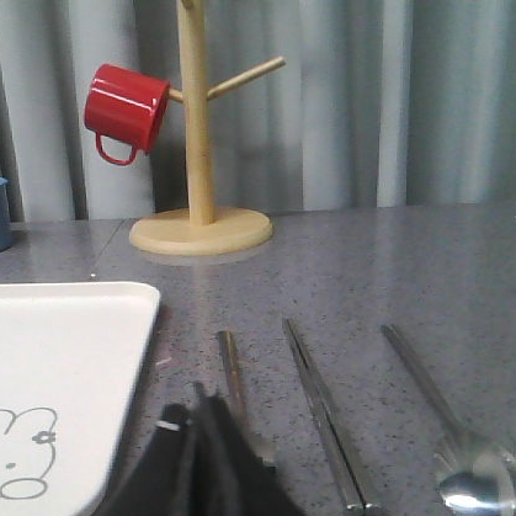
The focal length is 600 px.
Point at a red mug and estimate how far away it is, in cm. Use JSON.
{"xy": [126, 111], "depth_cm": 57.2}
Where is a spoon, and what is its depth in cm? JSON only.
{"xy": [467, 462], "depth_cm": 26.6}
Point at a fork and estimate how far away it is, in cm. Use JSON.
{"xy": [235, 383], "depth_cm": 34.2}
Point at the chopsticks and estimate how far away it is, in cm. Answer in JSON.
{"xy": [328, 413], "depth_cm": 30.8}
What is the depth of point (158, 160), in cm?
71.6
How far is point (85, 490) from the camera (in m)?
0.26
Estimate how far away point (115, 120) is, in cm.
57.8
